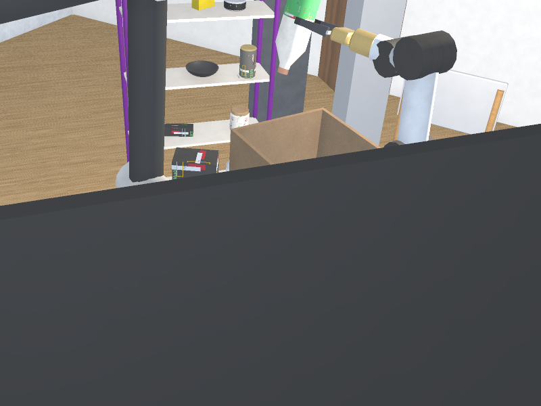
How far off is the bottle located at (294, 32) from whoever took this picture?
Answer: 5.6 ft
Does the spot at (462, 363) fall at a range of less than 1.7 ft from the camera? Answer yes or no.
Answer: No
What is the distance between the camera and the spot at (122, 50)?
Answer: 8.0 ft
The spot at (257, 143) vs the spot at (345, 278), which is nearer the lens?
Answer: The spot at (345, 278)
